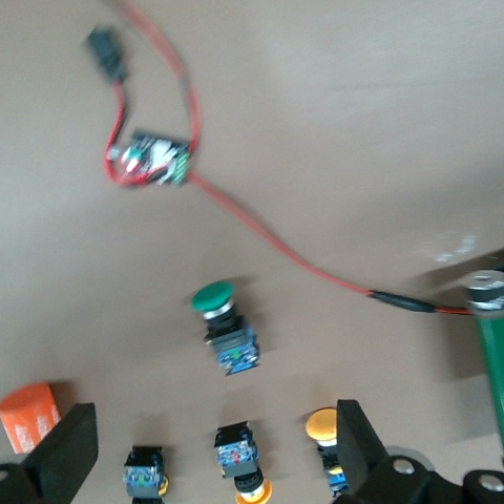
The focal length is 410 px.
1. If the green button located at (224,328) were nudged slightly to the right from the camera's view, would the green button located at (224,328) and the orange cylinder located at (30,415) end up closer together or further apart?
further apart
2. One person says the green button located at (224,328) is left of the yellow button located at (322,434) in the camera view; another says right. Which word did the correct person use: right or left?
left
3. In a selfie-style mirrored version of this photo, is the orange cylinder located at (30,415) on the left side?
no
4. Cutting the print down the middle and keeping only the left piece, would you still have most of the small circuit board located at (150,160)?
yes
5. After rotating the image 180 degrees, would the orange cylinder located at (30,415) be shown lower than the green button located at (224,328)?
no
